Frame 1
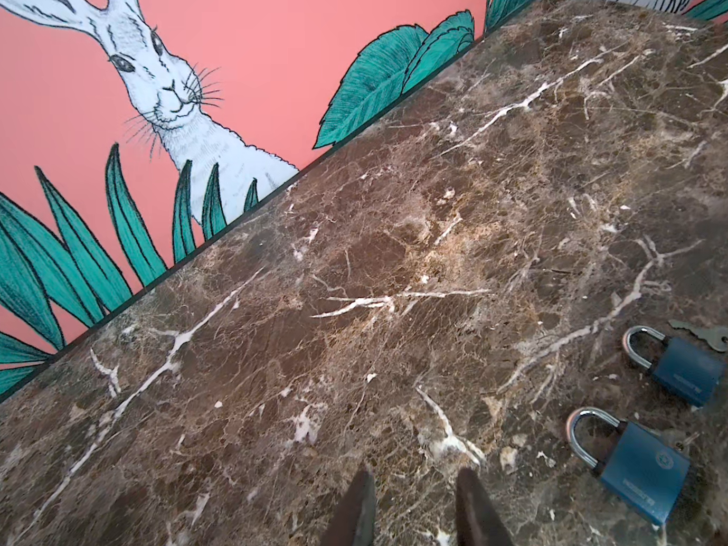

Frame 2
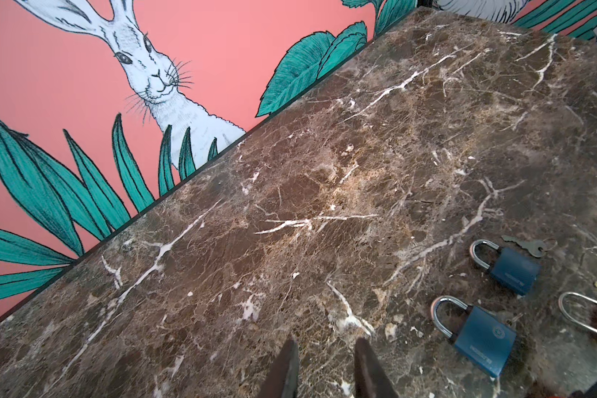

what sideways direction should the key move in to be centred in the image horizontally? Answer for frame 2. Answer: left
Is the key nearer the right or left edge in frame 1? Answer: right
